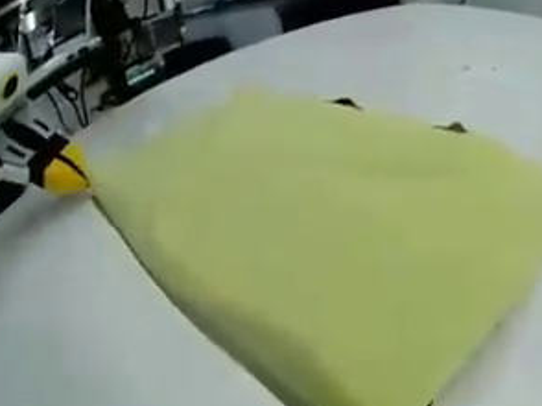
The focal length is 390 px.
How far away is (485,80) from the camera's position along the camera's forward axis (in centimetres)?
37.0

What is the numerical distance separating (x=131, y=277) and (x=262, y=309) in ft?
0.35

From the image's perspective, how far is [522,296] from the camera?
0.467 ft

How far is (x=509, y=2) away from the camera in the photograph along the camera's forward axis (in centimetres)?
195.4

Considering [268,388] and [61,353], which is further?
[61,353]

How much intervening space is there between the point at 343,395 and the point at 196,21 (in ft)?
9.68

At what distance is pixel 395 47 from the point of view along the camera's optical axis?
53.8 centimetres

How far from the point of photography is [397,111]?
0.33 m

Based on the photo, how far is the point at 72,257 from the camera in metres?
0.28

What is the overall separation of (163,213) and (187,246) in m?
0.05

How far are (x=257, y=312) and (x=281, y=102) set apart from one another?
0.887ft

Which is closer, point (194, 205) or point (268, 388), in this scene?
point (268, 388)

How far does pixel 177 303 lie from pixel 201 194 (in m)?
0.09

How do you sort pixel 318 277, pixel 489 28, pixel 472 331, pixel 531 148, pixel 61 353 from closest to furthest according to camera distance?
pixel 472 331 < pixel 318 277 < pixel 61 353 < pixel 531 148 < pixel 489 28

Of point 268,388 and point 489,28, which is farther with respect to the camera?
point 489,28

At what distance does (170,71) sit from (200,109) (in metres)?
2.41

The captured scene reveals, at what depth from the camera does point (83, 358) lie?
19.1 cm

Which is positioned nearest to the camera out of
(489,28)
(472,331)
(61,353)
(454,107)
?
(472,331)

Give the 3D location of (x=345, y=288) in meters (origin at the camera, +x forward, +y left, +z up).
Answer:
(0.165, -0.032, -0.037)

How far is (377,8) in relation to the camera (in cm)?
191.6

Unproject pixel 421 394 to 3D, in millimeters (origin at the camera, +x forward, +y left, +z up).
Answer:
(116, -50, -67)

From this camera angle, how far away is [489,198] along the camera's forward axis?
7.58 inches

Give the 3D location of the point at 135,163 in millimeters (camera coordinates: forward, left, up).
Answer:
(371, 136, 43)
